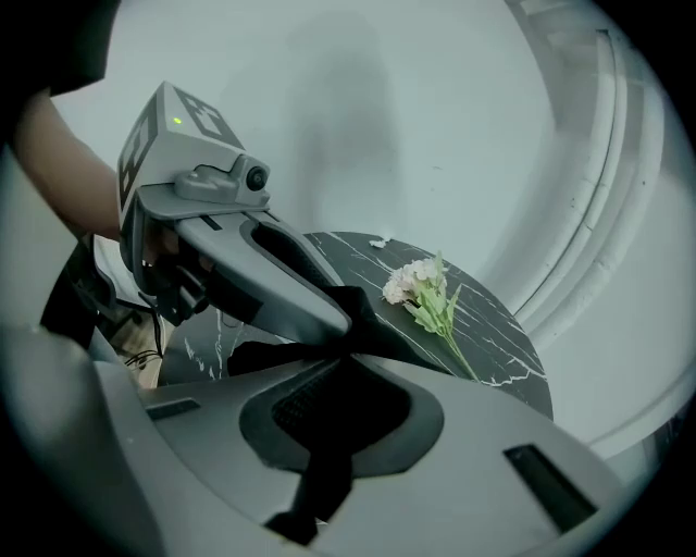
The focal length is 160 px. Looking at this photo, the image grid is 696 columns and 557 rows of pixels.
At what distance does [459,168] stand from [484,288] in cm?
42.9

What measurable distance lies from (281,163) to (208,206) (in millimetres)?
455

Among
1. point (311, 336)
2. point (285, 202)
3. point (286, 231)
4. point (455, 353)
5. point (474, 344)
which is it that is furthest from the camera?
point (285, 202)

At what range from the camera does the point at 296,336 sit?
79mm

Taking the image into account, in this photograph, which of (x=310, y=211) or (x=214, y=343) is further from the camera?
(x=310, y=211)

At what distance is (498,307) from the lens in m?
0.394

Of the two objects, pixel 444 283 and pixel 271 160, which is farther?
pixel 271 160

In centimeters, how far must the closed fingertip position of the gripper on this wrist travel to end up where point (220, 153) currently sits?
14.9

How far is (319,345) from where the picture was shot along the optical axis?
0.084 meters

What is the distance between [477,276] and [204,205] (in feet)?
3.542

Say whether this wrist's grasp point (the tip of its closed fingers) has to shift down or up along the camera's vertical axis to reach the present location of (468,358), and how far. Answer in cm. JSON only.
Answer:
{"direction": "down", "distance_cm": 10.0}

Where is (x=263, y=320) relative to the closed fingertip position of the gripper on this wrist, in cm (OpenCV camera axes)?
(-3.3, -3.2, -3.4)

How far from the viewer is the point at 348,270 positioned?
39.0 cm

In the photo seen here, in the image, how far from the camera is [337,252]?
444 mm

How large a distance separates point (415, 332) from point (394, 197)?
435 mm

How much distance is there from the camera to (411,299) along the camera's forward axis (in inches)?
12.08

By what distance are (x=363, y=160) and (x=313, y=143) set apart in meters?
0.154

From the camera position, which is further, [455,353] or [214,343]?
[455,353]

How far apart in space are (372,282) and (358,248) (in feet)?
0.506

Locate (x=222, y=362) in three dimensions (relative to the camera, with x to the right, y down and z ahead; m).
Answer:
(-0.166, 0.116, 0.173)

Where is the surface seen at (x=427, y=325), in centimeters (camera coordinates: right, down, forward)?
(15.0, 9.3, 28.0)

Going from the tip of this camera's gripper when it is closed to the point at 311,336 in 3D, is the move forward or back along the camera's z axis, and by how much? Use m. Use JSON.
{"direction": "back", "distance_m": 0.026}

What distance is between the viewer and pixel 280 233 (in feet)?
0.379

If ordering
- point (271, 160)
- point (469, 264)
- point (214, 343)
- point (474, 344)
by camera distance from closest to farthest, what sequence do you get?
point (214, 343) → point (474, 344) → point (271, 160) → point (469, 264)

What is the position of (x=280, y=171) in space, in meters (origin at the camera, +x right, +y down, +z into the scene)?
(-0.197, -0.307, 0.417)

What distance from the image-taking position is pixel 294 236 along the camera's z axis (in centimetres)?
12.7

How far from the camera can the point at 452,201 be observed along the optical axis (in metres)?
0.526
